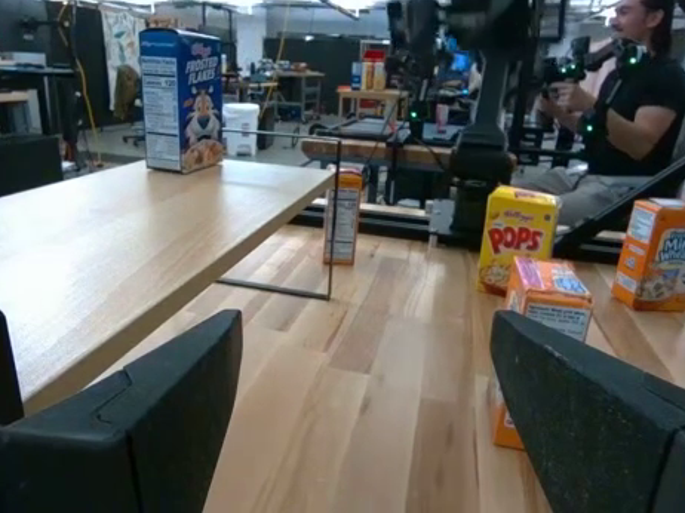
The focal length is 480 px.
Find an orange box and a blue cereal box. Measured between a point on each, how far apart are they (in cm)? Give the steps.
Orange box: at (549, 295), depth ≈ 29.9 cm
Blue cereal box: at (180, 60), depth ≈ 41.1 cm
Difference across the image ≈ 32.7 cm
Depth difference = 41.1 - 29.9 = 11.2 cm
Straight-line distance = sqrt(difference across the image^2 + depth difference^2) = sqrt(32.7^2 + 11.2^2) = 34.6 cm
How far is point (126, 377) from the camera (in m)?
0.07
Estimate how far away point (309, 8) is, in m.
4.57
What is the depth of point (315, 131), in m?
1.95
